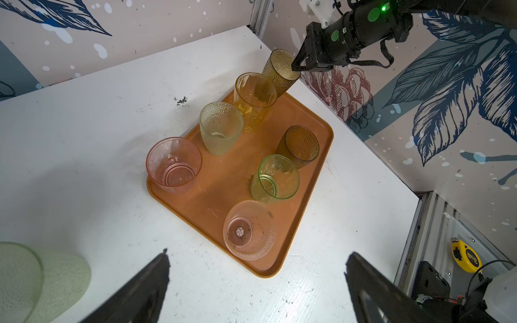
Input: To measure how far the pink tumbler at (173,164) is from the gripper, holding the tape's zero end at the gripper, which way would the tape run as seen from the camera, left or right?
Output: Left
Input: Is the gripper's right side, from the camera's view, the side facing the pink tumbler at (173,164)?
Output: No
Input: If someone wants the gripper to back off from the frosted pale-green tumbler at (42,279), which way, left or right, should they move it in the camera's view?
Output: Right
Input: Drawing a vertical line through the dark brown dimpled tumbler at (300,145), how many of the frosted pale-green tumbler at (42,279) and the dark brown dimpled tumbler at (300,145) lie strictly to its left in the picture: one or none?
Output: One
